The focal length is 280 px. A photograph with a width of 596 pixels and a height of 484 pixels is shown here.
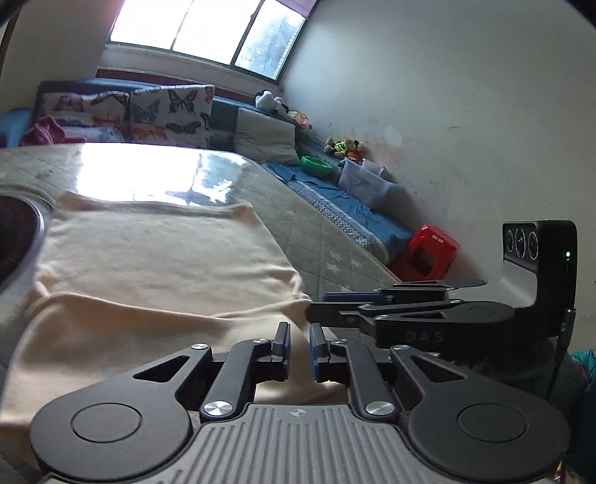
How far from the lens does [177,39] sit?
5.630ft

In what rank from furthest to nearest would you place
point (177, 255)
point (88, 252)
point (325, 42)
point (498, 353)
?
point (325, 42)
point (177, 255)
point (88, 252)
point (498, 353)

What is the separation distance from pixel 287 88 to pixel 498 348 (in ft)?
10.38

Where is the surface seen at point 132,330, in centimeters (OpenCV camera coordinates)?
(-12.0, 5.0, 17.0)

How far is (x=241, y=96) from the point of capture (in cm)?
221.3

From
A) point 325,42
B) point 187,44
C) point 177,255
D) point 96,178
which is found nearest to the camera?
point 177,255

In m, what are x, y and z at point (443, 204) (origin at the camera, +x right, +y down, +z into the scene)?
(1.049, -0.412, 1.795)

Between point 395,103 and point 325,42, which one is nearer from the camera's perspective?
point 395,103

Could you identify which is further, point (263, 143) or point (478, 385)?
point (263, 143)

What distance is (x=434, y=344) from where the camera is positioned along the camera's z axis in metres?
0.14

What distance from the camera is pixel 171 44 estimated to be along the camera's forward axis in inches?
67.42

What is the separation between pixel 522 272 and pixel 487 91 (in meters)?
2.07

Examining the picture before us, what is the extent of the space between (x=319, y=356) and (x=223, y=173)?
0.49m

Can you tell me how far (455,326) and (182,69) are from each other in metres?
2.74

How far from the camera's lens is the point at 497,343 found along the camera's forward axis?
122mm

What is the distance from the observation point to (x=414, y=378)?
0.235ft

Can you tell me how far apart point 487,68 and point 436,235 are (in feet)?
4.53

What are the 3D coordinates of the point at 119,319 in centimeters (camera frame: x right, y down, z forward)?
(-13.0, 4.2, 16.7)

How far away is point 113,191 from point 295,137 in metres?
2.27

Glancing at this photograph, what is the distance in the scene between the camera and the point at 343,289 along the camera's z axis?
34.5cm

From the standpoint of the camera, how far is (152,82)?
1.59 m

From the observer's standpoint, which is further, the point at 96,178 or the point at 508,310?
the point at 96,178

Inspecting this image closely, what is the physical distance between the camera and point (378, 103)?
6.519ft
